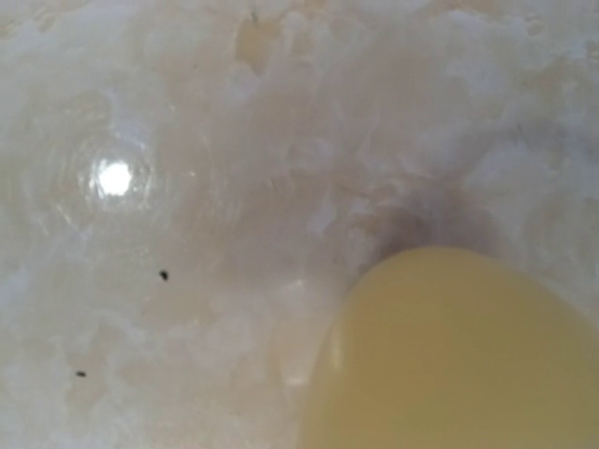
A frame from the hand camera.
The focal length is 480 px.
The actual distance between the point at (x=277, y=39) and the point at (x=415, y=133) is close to 0.058 m.
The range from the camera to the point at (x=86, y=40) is 0.154 m.
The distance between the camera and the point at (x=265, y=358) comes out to 0.161 m.
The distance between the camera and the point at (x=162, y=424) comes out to 0.159 m.
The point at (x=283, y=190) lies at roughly 0.161 m from the camera.
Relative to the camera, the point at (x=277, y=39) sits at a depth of 0.159 m.
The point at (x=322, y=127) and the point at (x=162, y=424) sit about 0.119 m from each other.
